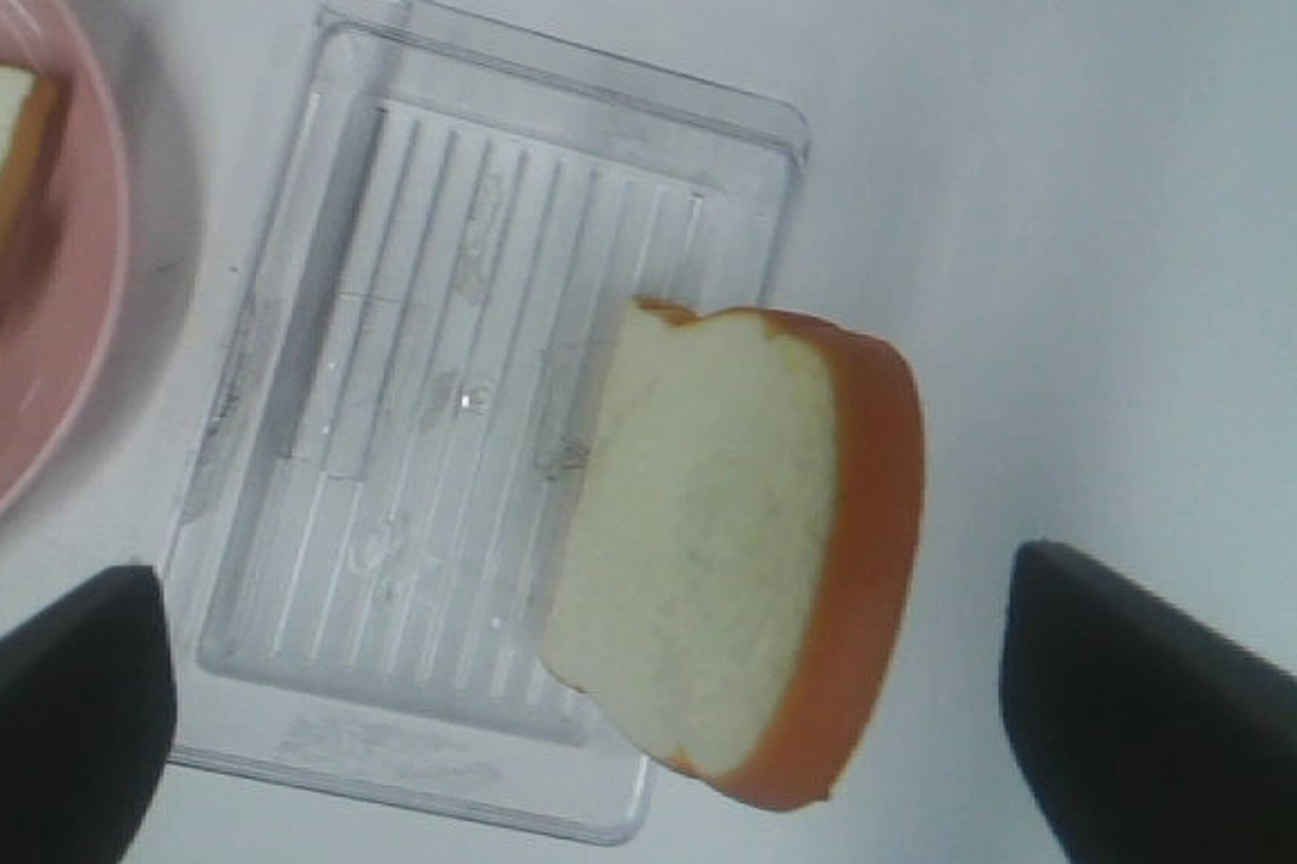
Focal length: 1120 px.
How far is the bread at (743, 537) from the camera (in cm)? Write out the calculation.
Actual span ≈ 9.8 cm
Edges: (684, 773), (799, 314)
Span in pixels = √((799 − 684)² + (773 − 314)²) = 473 px
Depth = focal length × actual span / span in pixels = 1120 × 9.8 / 473 = 23.2 cm
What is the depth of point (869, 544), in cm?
20.6
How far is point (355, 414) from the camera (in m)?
0.321
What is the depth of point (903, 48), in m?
0.347
